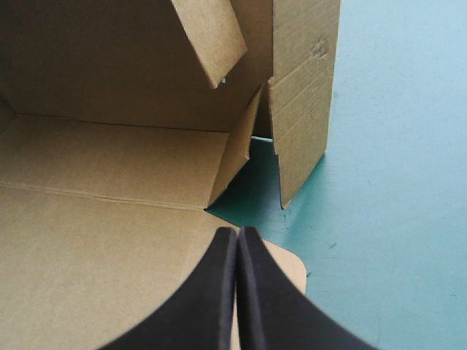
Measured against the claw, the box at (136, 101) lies left.
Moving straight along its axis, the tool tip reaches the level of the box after 0.284 m.
